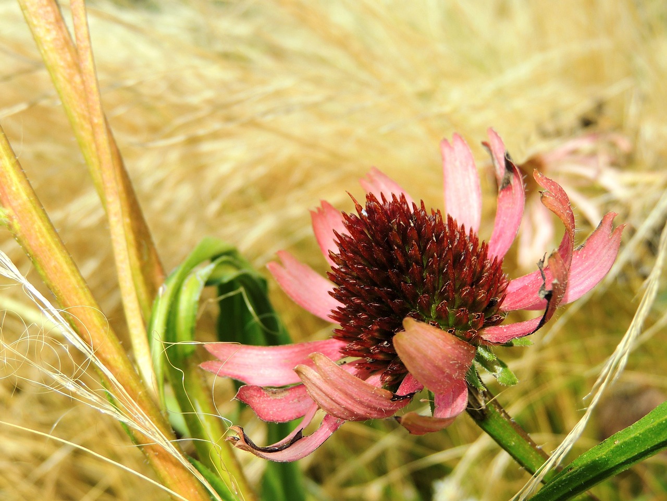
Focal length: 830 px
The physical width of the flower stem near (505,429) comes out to 0.005m.
